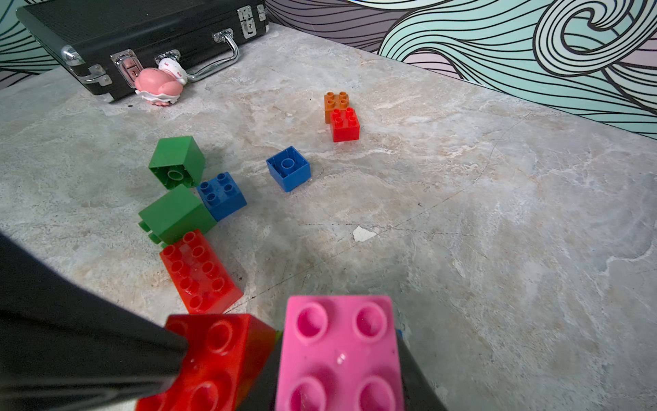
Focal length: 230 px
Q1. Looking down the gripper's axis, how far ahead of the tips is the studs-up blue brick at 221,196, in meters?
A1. 0.129 m.

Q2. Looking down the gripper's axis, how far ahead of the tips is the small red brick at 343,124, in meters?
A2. 0.219 m.

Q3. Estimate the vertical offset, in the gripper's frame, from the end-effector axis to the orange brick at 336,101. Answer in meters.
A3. 0.064 m up.

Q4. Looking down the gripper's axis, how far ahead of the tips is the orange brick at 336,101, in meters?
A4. 0.264 m.

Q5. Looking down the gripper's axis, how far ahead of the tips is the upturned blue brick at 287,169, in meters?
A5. 0.157 m.

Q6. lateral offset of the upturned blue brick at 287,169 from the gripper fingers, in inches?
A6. 1.9 in to the left.

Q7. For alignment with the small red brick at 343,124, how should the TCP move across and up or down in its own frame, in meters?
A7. 0.008 m to the right, 0.043 m up.

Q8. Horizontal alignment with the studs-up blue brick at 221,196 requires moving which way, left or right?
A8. Left.

